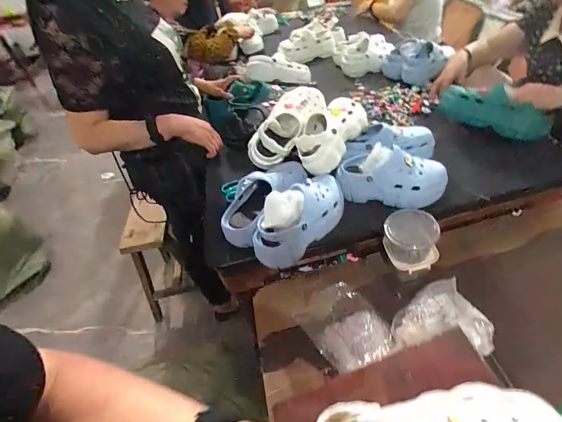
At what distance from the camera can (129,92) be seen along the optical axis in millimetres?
908

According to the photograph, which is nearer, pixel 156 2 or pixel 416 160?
pixel 416 160

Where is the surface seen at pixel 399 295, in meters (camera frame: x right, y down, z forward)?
(0.277, 0.196, 0.735)

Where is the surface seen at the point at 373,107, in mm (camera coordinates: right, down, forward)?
(322, -358, 1102)

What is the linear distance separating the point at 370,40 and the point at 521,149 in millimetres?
712

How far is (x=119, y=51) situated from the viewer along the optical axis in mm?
844

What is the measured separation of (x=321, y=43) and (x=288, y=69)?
0.353 metres

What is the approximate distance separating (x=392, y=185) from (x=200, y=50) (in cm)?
111.6

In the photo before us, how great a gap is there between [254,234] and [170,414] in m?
0.431

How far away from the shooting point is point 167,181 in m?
1.047

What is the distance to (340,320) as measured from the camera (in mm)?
696

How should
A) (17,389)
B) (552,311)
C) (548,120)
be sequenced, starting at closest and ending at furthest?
(17,389), (552,311), (548,120)

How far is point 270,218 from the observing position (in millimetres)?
672

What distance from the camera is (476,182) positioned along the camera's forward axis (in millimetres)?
877

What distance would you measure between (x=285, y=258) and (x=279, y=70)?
0.812 m

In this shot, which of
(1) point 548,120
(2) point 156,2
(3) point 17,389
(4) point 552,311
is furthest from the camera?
(2) point 156,2

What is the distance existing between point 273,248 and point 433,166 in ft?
1.354

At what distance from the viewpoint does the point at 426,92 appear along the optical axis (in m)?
1.097

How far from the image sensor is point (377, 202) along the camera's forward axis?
764 millimetres

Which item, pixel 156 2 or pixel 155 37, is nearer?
pixel 155 37

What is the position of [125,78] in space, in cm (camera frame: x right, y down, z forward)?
(-39.5, -33.9, 88.8)

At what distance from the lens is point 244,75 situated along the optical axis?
1.231 meters

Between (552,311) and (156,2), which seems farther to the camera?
(156,2)
